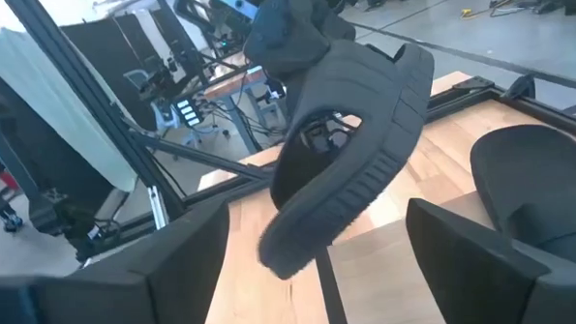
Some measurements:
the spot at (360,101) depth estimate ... 6.1 in
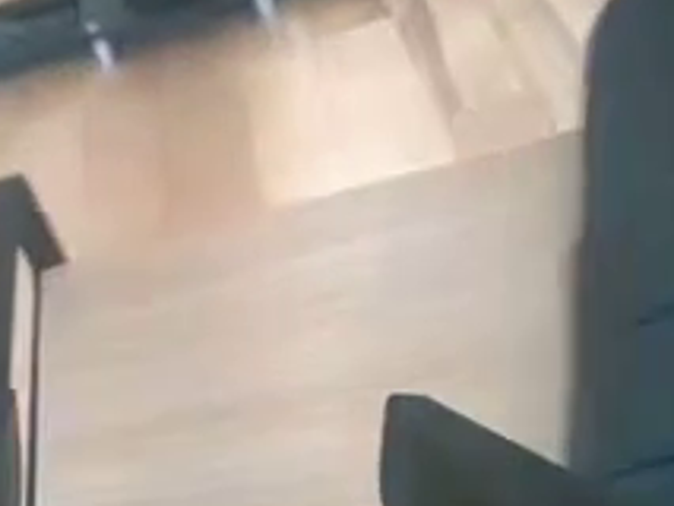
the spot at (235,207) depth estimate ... 21.0 in
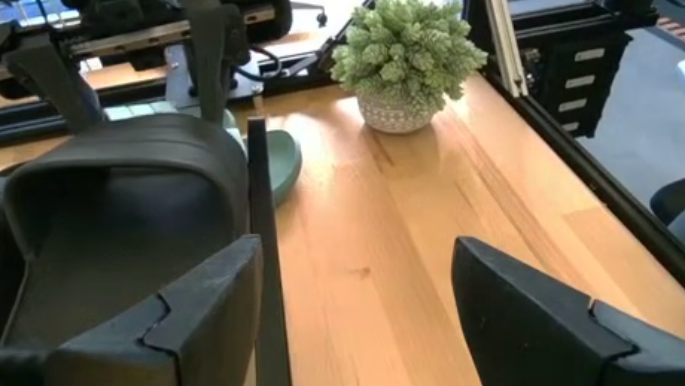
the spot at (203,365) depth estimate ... 2.6 in
